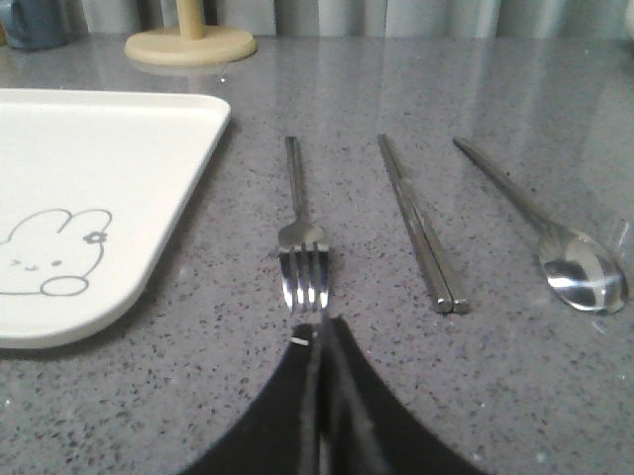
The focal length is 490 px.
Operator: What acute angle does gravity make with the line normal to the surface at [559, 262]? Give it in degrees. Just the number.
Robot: 37
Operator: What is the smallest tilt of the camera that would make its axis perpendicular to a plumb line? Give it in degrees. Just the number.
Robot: 35
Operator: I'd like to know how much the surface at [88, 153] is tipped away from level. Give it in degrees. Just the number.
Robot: 0
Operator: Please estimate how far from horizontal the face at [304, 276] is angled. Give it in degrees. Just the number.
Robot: 19
